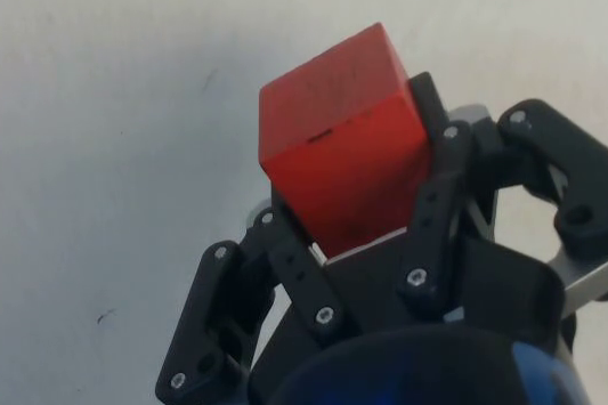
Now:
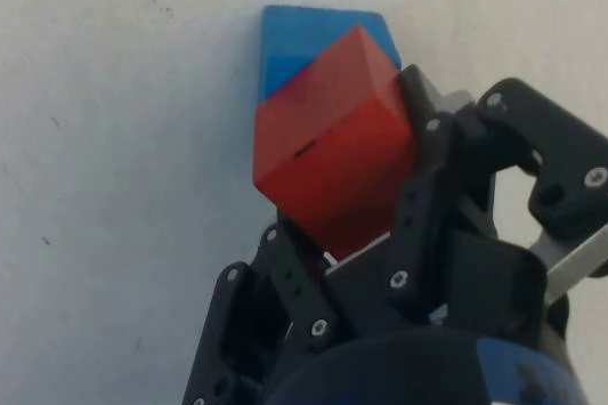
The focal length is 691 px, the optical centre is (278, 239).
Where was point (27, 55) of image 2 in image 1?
out of view
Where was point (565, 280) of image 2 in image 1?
moved
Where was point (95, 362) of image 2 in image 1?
[157, 96]
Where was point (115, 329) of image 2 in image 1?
[197, 57]
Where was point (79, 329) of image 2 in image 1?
[159, 44]
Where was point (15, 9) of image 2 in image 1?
out of view
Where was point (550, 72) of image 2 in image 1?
out of view
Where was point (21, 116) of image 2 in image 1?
out of view
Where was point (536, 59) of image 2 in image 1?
out of view
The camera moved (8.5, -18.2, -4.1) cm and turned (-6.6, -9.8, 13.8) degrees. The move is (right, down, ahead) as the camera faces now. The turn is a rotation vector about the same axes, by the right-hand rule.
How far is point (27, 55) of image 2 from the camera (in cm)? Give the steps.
In image 1: out of view, so can't triangulate
Estimated depth ≈ 29.4 cm
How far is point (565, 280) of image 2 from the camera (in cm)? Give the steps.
In image 1: it moved, so can't triangulate
Estimated depth ≈ 14.5 cm
